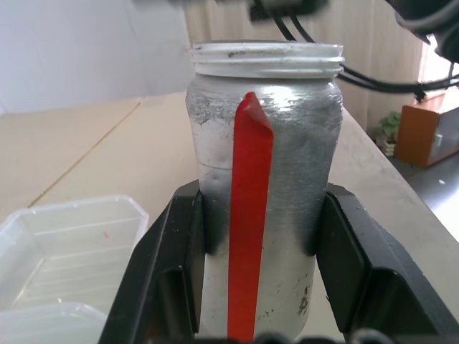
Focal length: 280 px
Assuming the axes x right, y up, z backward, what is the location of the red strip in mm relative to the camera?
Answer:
(6, 8, -66)
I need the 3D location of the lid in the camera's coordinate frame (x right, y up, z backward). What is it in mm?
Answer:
(2, 26, -65)
